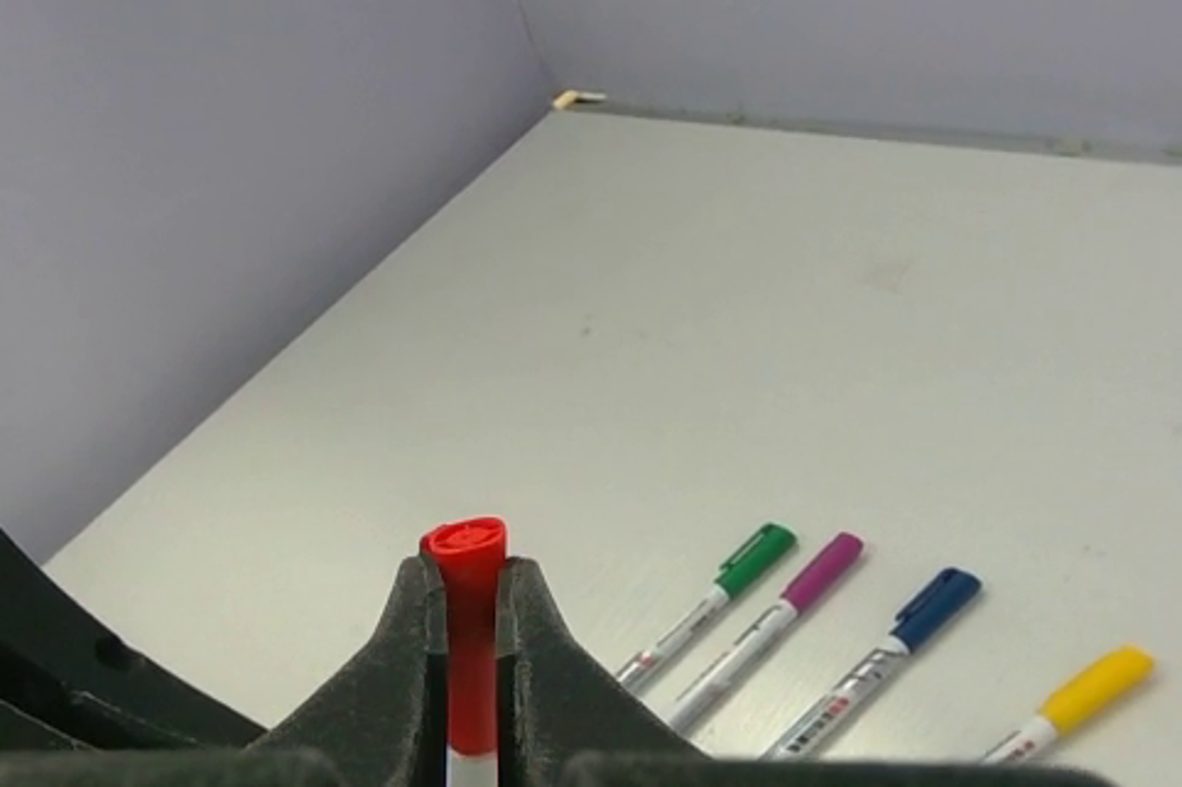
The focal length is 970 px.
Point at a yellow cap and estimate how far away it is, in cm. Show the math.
Location: (1117, 672)
Endpoints: (1049, 721), (1145, 652)
Apparent span = sqrt((1145 - 1049)^2 + (721 - 652)^2) = 118 px
Actual span: about 4.2 cm
Depth = focal length * actual span / apparent span = 970 * 4.2 / 118 = 34.5 cm
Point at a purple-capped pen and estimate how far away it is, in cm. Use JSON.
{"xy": [844, 550], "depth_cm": 41.0}
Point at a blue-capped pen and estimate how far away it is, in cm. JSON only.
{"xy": [942, 599], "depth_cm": 37.7}
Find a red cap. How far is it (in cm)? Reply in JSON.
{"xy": [469, 550], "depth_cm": 14.1}
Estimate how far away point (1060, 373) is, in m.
0.44
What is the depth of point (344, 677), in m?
0.10
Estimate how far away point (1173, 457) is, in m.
0.39
